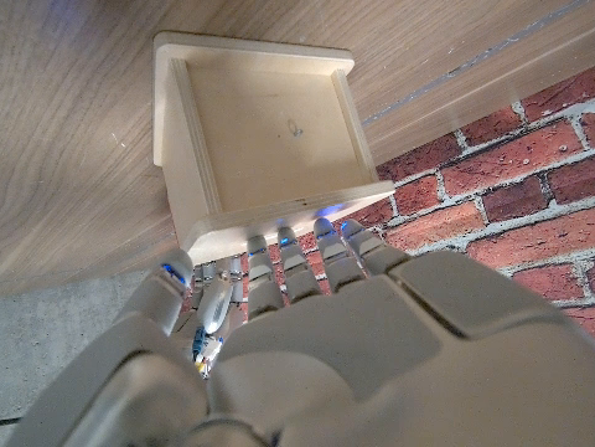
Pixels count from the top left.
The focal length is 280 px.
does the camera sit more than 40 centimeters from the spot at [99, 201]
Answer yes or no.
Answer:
No.
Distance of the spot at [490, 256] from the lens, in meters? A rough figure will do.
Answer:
That's 0.54 meters.
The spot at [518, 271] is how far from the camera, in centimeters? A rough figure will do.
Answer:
It's about 52 centimeters away.
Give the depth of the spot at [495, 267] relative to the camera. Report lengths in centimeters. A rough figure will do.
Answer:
About 53 centimeters from the camera.
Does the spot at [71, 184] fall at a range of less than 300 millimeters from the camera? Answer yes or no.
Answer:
Yes.
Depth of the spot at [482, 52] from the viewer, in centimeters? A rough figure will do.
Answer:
It's about 31 centimeters away.
